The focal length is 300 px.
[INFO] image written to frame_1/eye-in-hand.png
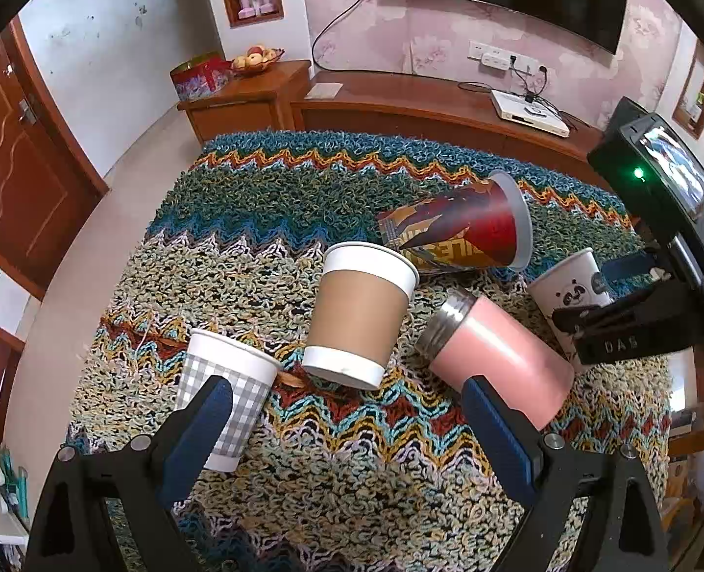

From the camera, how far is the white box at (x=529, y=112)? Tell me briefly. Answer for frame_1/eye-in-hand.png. The white box at (x=529, y=112) sits about 92.1 centimetres away.
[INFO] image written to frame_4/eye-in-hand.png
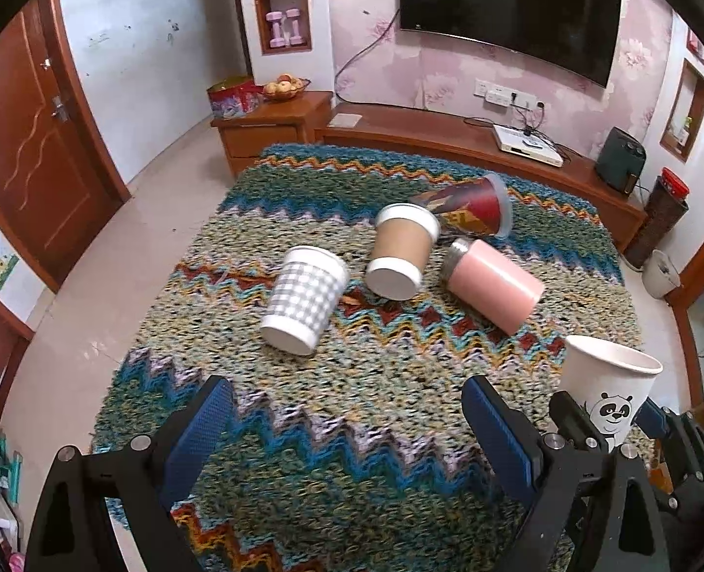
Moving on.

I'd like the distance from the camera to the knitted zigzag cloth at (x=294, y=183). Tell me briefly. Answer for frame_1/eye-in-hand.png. 33.5 centimetres from the camera.
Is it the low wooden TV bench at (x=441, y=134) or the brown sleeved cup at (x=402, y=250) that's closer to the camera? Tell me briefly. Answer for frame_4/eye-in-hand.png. The brown sleeved cup.
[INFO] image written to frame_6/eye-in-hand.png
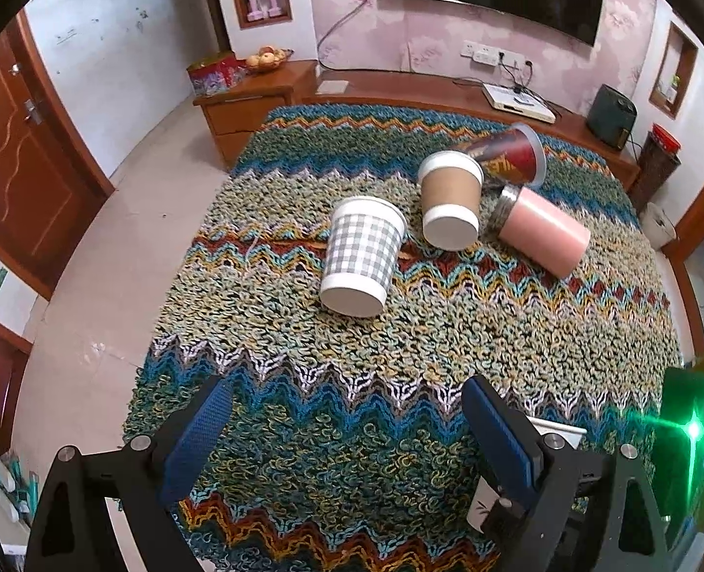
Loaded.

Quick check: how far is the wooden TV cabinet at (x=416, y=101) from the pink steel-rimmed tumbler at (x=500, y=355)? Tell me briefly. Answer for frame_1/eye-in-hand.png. About 116.6 centimetres apart.
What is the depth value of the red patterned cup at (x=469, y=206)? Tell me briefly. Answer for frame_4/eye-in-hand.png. It's about 32.3 centimetres away.
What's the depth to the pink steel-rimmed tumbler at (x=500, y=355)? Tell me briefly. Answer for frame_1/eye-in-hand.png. 16.2 centimetres, roughly.
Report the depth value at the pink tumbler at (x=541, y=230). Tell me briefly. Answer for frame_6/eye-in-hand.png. It's roughly 24.6 centimetres from the lens.
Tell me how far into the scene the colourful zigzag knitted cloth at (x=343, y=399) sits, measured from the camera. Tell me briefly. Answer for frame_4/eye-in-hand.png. The depth is 25.8 centimetres.
